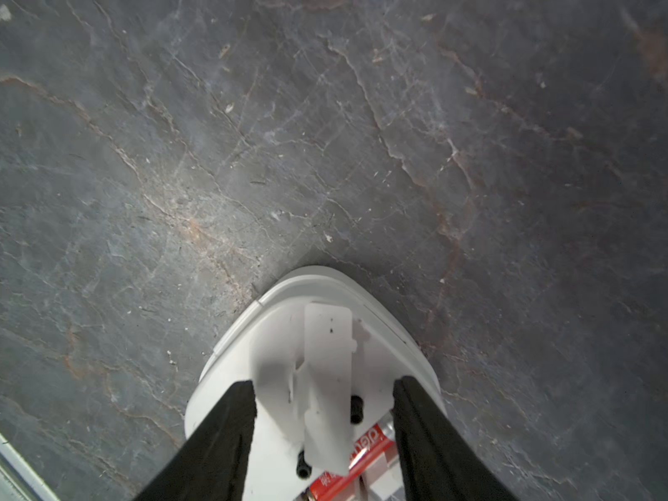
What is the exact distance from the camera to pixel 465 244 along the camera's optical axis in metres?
0.136

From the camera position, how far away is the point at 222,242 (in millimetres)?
135

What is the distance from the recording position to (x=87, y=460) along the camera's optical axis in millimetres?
161

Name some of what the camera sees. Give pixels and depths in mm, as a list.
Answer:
- red battery [355,459]: 117 mm

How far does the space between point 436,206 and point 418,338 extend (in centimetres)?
6.2

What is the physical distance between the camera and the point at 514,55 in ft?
0.392

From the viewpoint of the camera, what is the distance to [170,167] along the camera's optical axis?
12.8 cm

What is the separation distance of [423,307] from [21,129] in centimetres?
20.9

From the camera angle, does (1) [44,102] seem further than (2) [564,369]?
No

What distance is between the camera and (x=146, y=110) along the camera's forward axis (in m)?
0.124

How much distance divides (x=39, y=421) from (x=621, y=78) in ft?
1.095

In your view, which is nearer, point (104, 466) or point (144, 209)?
point (144, 209)

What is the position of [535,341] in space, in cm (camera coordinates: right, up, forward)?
(10.1, -4.2, 14.6)

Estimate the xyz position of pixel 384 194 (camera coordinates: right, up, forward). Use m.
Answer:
(0.023, 0.024, 0.131)

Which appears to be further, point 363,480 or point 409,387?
point 363,480

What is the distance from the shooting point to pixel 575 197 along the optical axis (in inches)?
5.17

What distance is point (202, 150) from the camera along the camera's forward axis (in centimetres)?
12.7

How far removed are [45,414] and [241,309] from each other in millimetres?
132
